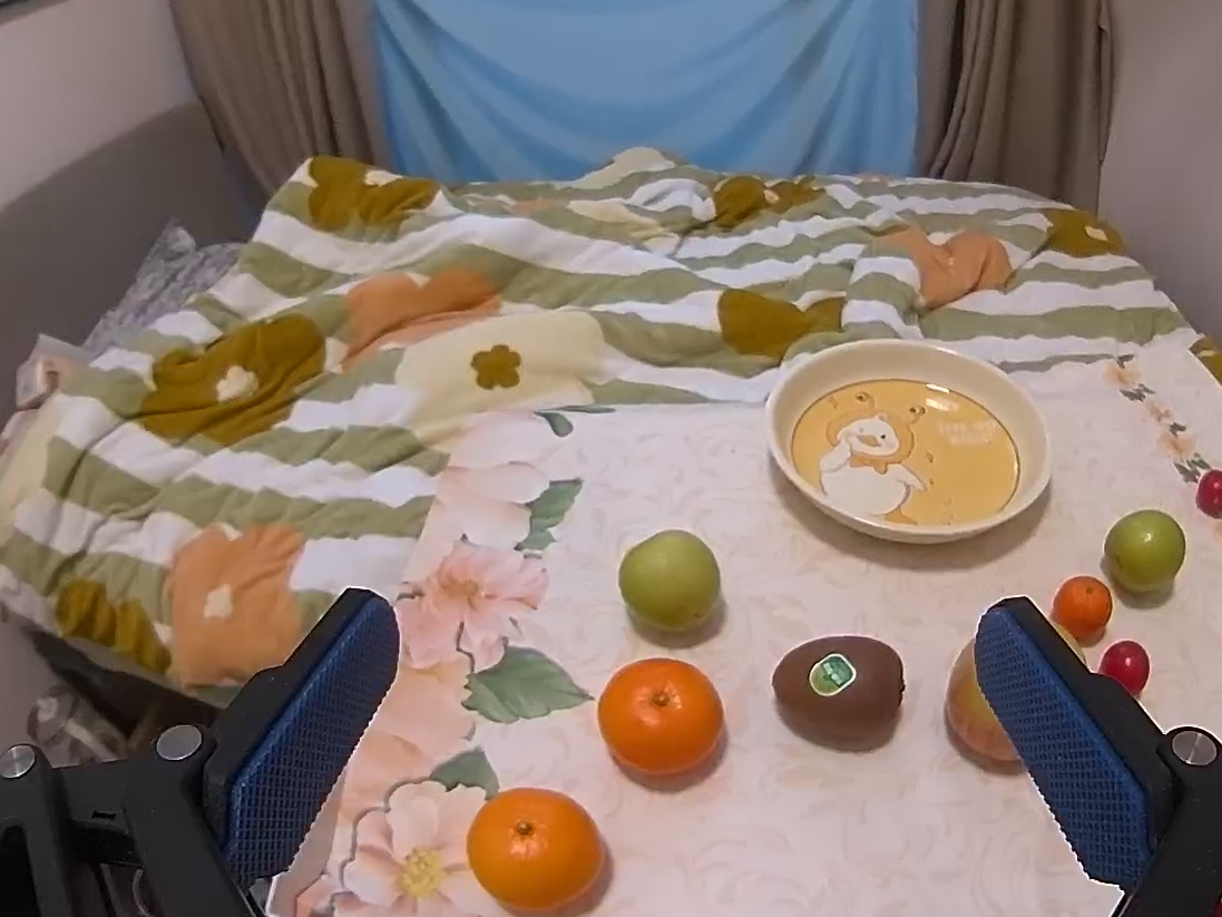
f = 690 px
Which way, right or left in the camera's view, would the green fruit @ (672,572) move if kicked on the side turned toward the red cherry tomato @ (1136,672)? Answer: Left.
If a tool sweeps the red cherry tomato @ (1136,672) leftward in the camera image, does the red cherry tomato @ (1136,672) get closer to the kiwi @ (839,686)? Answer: Yes.
